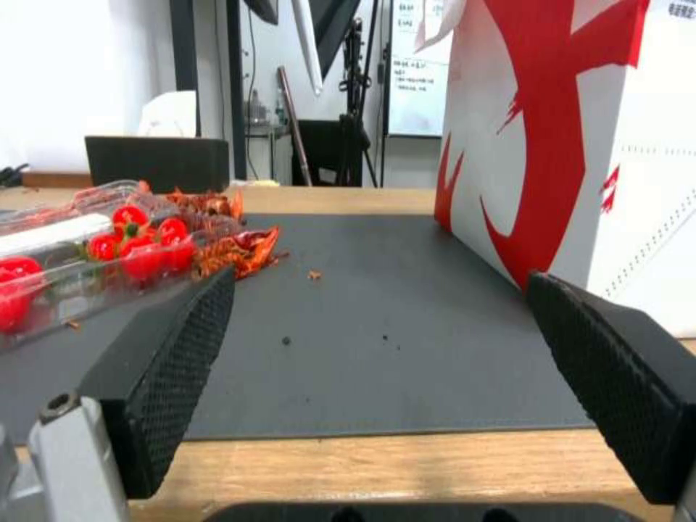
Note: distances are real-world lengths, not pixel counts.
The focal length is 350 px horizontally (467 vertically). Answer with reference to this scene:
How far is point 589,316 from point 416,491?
0.085 meters

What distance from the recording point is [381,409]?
0.591 feet

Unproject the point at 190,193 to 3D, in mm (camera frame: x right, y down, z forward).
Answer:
(-307, -97, 673)

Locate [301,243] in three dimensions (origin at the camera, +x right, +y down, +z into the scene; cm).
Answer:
(-5.6, -1.5, 41.6)

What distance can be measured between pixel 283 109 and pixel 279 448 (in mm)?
2670

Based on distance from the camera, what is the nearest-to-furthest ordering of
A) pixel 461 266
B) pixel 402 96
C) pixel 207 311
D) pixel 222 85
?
pixel 207 311, pixel 461 266, pixel 222 85, pixel 402 96

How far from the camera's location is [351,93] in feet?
6.408

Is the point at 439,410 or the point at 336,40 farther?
the point at 336,40

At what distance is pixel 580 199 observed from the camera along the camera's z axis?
0.743 feet

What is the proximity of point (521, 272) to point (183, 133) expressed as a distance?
64.3cm

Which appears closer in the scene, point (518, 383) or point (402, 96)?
point (518, 383)

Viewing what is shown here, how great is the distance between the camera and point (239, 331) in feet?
0.795

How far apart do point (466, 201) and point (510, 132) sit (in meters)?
0.094

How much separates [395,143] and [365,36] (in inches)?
27.59

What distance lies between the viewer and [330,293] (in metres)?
0.298

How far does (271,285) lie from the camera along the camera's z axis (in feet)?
1.018

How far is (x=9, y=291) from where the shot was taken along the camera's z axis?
0.702 feet

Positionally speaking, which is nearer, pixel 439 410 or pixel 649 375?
pixel 649 375

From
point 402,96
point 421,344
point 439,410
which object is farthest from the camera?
point 402,96

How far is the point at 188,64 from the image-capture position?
830 mm

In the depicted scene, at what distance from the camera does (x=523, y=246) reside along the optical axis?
0.280 m

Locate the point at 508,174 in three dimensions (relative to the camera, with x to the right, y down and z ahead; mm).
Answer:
(133, -54, 294)

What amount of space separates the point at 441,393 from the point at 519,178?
0.532 feet
